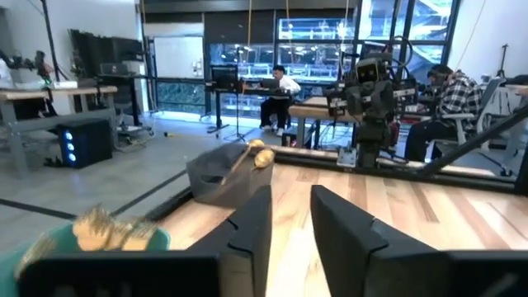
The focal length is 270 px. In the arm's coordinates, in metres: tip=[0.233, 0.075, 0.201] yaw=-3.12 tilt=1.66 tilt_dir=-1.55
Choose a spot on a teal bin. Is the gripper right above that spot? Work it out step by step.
Teal bin: pixel (61, 234)
Going straight down, the gripper lands: below the image
Error right in the image: about -0.246 m
Error up in the image: about 0.174 m
Image right, in the arm's axes = (cos(yaw), sin(yaw)) = (cos(-3.12), sin(-3.12)) = (-1.000, -0.022)
Image up, in the arm's axes = (-sin(yaw), cos(yaw)) = (0.022, -1.000)
Move = error right * image right + error up * image up = -0.246 * (-1.000, -0.022) + 0.174 * (0.022, -1.000) = (0.250, -0.169) m
New position = tip + move = (0.233, 0.075) + (0.250, -0.169) = (0.483, -0.094) m
Length of the move = sqrt(0.250^2 + (-0.169)^2) = 0.302 m
Lined up (within 0.02 m)? 0.302 >= 0.02, so no
